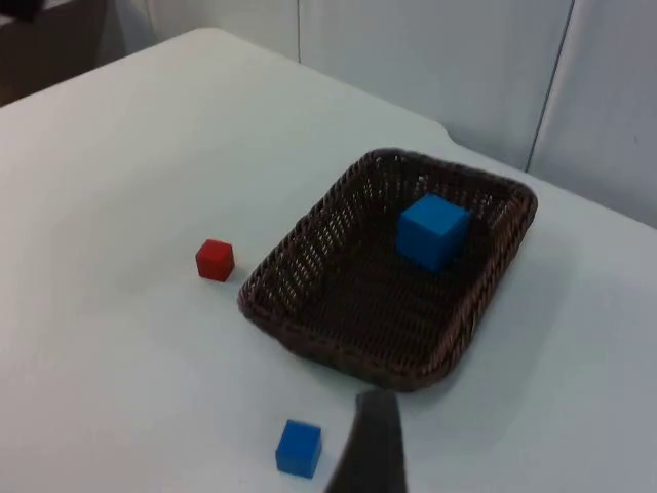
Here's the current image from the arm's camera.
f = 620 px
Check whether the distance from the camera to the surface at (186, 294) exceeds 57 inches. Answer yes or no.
no
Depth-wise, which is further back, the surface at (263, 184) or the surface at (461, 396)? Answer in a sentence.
Comparing how far the surface at (263, 184) and the surface at (461, 396) are from the camera, the farther is the surface at (263, 184).
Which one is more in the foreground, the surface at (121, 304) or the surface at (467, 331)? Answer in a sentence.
In this photo, of the surface at (121, 304) and the surface at (467, 331), the one closer to the camera is the surface at (467, 331).
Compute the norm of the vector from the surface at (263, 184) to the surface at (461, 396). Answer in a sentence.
In the real scene, the surface at (263, 184) and the surface at (461, 396) are separated by 14.1 inches, point to point.
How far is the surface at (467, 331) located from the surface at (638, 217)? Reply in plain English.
Straight-line distance, the surface at (467, 331) to the surface at (638, 217): 14.6 inches.
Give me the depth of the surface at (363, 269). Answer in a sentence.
The z-distance from the camera to the surface at (363, 269) is 24.8 inches.
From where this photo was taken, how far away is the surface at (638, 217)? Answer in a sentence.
The estimated depth of the surface at (638, 217) from the camera is 29.3 inches.
